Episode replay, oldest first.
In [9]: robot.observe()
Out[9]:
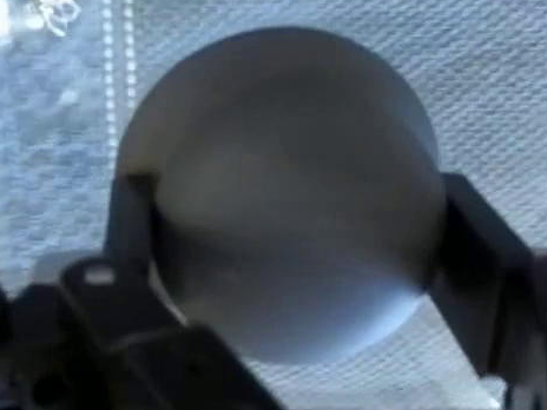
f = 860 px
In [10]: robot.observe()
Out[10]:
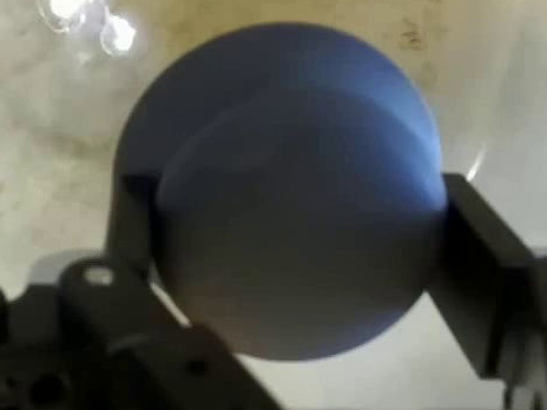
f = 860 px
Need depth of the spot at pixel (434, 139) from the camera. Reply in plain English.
Around 16.6 centimetres.
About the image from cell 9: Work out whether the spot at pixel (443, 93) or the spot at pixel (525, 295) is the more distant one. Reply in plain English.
The spot at pixel (443, 93) is farther.
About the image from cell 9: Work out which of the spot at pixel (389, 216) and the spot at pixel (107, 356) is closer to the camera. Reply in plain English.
The spot at pixel (107, 356) is closer.
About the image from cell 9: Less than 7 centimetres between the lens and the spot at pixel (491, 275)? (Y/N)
N
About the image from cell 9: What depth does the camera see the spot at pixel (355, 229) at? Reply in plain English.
Roughly 15.1 centimetres from the viewpoint.
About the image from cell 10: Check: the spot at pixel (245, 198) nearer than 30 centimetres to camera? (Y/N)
Y
